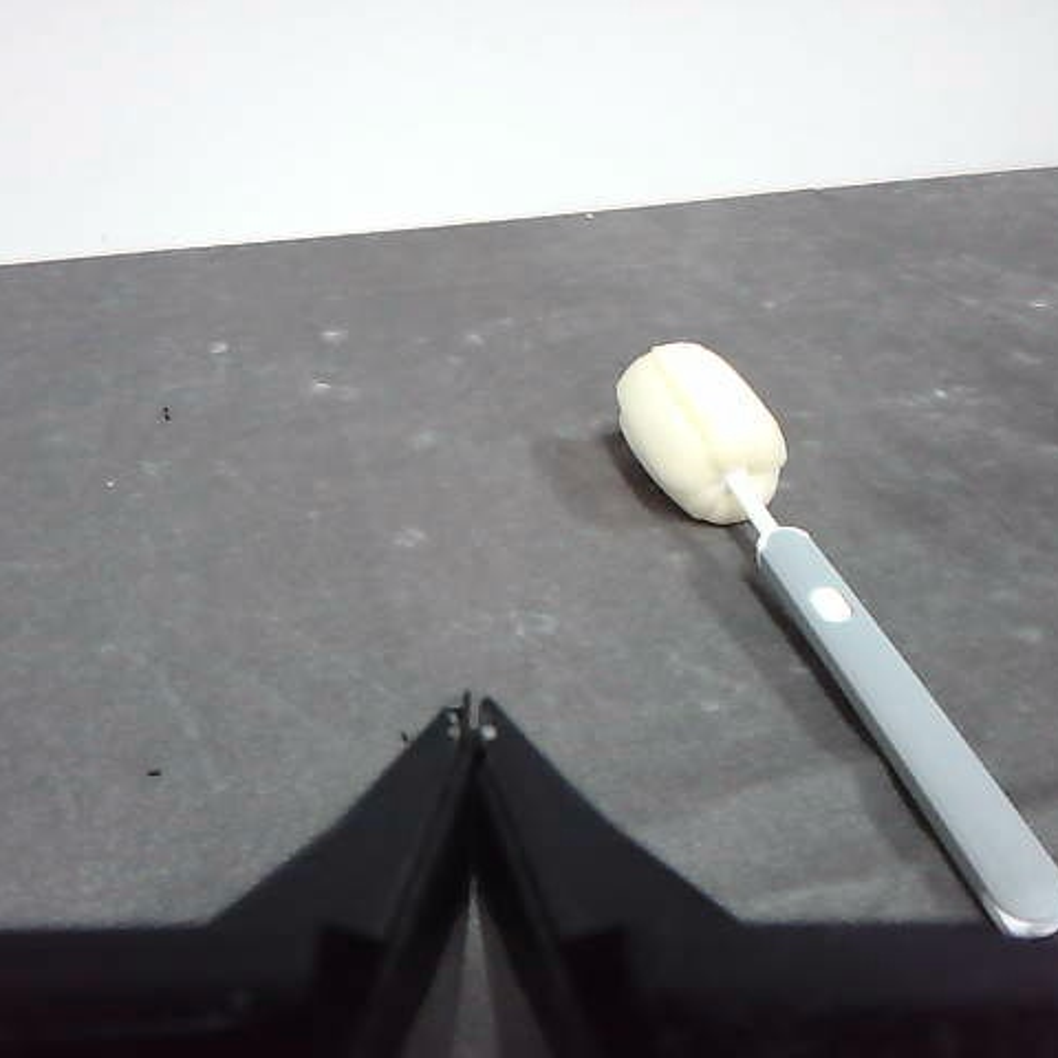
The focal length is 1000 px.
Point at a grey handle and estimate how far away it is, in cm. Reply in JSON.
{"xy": [1023, 891], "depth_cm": 23.5}
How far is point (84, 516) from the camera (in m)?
0.41
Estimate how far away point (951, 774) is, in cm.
26.1
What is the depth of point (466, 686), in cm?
31.6
